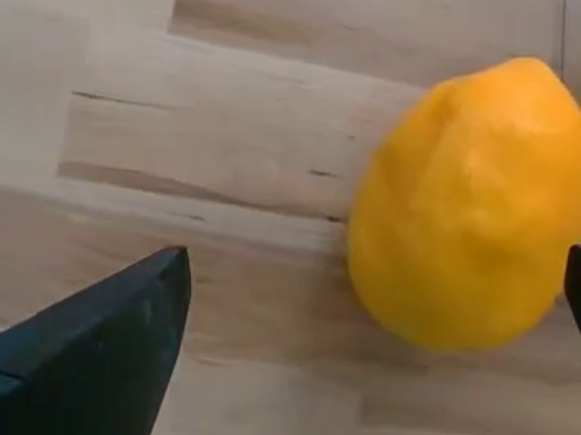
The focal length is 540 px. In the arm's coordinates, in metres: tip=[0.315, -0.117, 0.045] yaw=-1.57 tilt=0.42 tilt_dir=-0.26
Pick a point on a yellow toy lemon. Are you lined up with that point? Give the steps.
Yellow toy lemon: at (478, 190)
Where the gripper would land: (368, 258)
Offset right in the image ≈ 0.023 m
Offset up in the image ≈ 0.017 m
Image right, in the arm's axes = (cos(yaw), sin(yaw)) = (cos(-1.57), sin(-1.57)) = (0.001, -1.000)
Image up, in the arm's axes = (-sin(yaw), cos(yaw)) = (1.000, 0.001)
Move = offset right · image right + offset up · image up = 0.023 · (0.001, -1.000) + 0.017 · (1.000, 0.001) = (0.017, -0.023) m
Goal = tip + move = (0.315, -0.117) + (0.017, -0.023) = (0.332, -0.140) m
Distance to move = √(0.017² + (-0.023)²) = 0.029 m
Lined up (within 0.02 m)? 0.029 ≥ 0.02, so no
